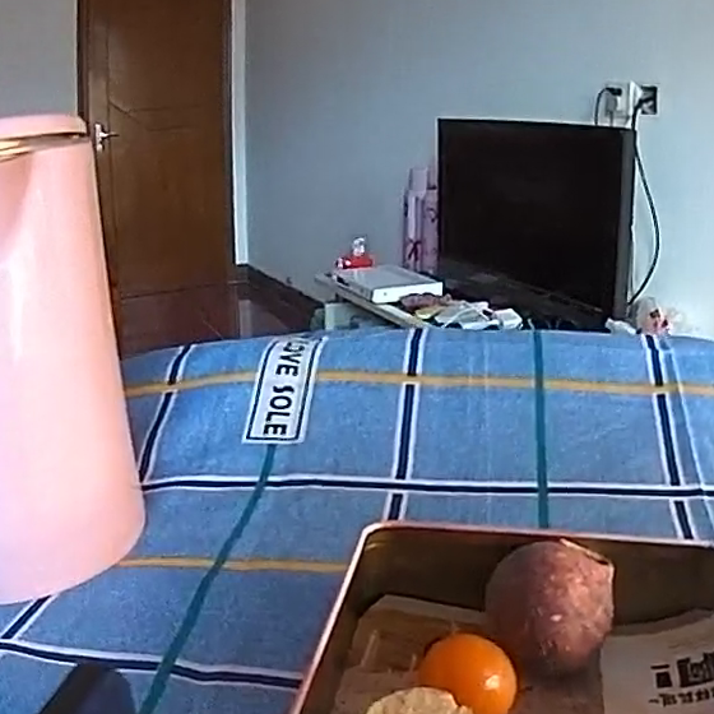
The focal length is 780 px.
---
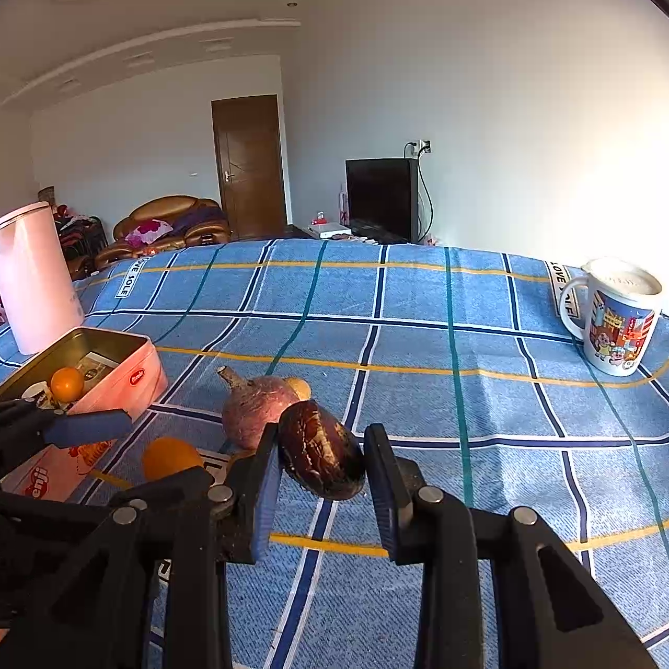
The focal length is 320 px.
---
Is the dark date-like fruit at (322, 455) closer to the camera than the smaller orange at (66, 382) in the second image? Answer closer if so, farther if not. closer
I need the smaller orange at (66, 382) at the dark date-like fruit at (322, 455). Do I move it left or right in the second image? right
